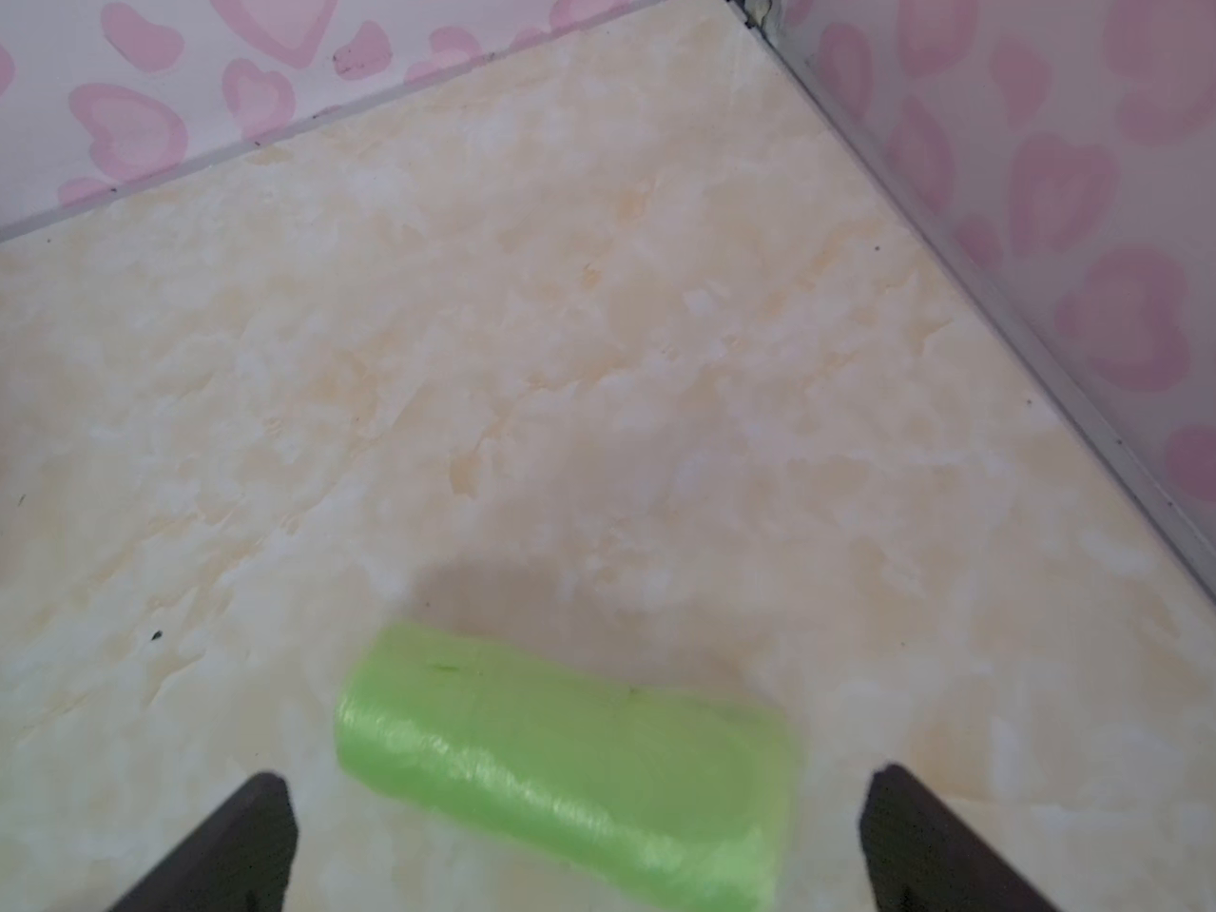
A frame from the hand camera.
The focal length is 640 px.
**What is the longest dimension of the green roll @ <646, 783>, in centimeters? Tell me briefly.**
close to 13.9 cm

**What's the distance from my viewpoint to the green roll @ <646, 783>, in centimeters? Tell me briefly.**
Its depth is about 18.6 cm.

